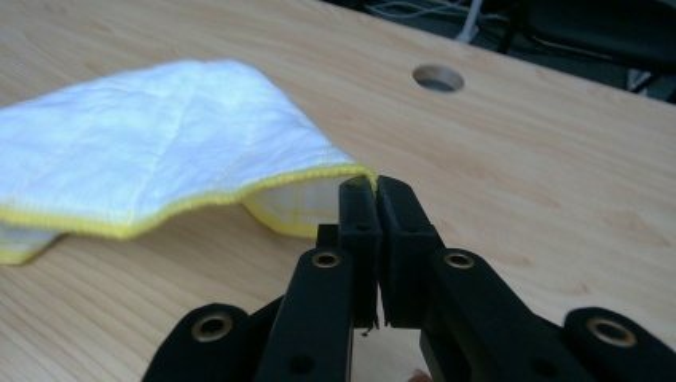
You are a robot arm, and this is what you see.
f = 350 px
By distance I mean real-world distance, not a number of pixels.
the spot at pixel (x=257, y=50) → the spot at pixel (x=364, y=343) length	0.293 m.
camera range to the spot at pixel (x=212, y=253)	0.196 m.
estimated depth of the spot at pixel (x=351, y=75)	0.325 m.
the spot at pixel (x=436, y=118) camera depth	0.290 m.
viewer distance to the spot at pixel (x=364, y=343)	0.170 m.
